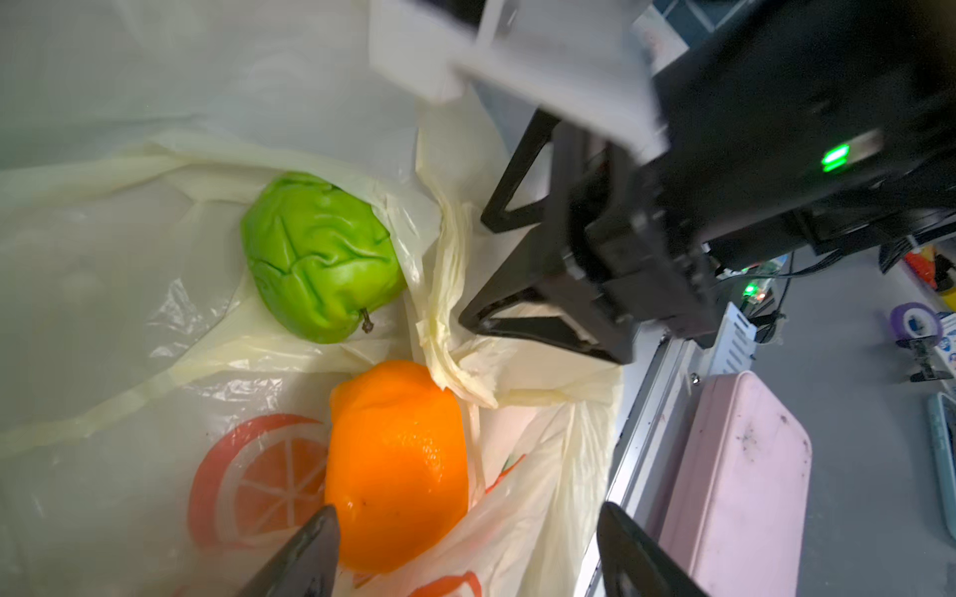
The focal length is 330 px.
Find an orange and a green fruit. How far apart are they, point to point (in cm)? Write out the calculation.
Orange: at (396, 469), depth ~ 12.1 cm
Green fruit: at (316, 245), depth ~ 13.9 cm
Offset in the image plane ~ 8.8 cm
Depth offset = 13.9 - 12.1 = 1.8 cm
Straight-line distance = sqrt(offset in the image plane**2 + depth offset**2) = sqrt(8.8**2 + 1.8**2) = 9.0 cm
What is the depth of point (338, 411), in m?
0.127
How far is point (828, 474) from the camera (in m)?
0.301
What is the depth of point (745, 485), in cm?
21.4
